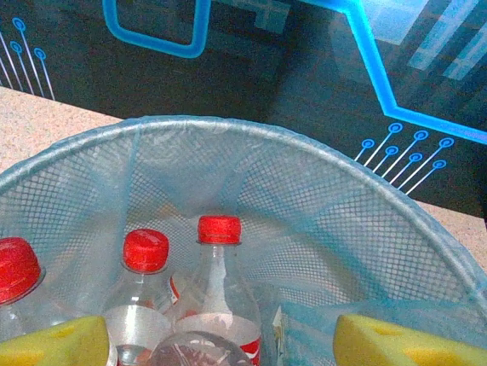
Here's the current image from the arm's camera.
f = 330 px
How far does the Coca-Cola bottle at x=2, y=275 sit from the gripper fingertips, in millimeters? Number only. -> 101
